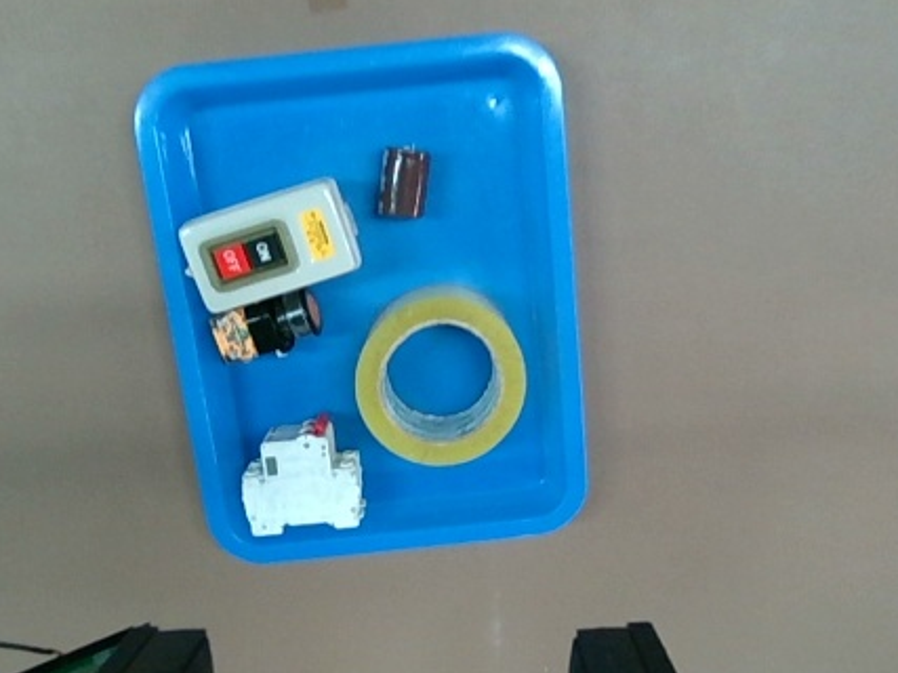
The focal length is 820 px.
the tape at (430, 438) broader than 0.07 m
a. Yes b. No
a
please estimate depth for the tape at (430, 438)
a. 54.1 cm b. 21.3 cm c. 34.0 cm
a
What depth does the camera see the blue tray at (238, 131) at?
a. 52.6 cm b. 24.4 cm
a
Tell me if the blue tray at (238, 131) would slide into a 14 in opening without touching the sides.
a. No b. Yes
b
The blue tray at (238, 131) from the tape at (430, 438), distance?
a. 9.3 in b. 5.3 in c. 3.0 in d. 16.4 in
a
